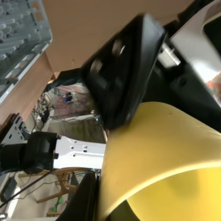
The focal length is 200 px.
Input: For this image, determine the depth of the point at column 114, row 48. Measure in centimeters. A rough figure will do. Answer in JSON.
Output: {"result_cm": 13}
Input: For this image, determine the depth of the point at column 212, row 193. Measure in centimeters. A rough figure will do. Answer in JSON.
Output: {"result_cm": 12}
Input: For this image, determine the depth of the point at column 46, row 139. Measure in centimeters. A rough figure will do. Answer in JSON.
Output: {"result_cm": 43}
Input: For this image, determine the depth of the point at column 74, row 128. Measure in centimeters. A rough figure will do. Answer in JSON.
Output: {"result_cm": 279}
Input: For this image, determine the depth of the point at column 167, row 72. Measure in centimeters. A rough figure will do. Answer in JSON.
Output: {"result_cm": 16}
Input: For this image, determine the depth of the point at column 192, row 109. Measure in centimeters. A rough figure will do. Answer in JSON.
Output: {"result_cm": 16}
